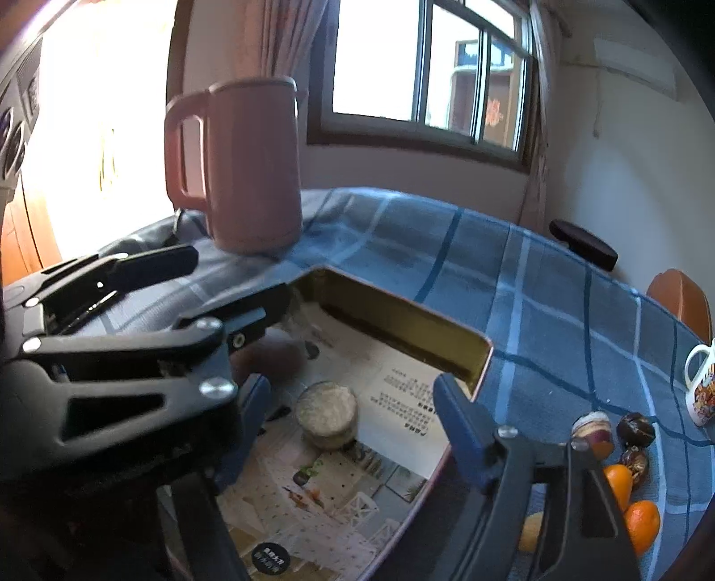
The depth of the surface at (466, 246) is thirty-two centimetres.
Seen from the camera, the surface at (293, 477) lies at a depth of thirteen centimetres.
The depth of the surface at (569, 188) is one hundred sixty-three centimetres.
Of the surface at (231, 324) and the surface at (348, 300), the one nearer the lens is the surface at (231, 324).
